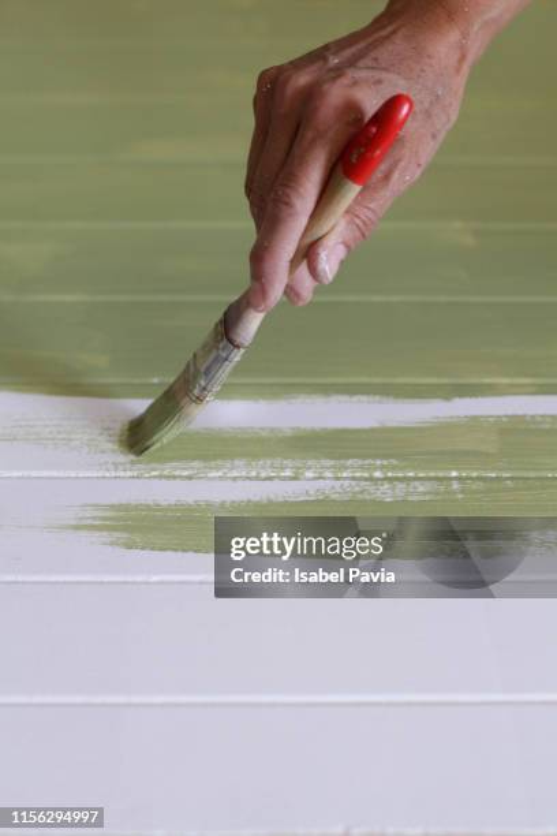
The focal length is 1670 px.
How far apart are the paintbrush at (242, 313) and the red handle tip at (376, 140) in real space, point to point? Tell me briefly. Close to 11.0 centimetres.
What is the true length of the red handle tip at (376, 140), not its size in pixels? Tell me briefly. Roughly 3.9 centimetres.
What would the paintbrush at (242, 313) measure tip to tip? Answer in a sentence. It's 19.8 centimetres long.
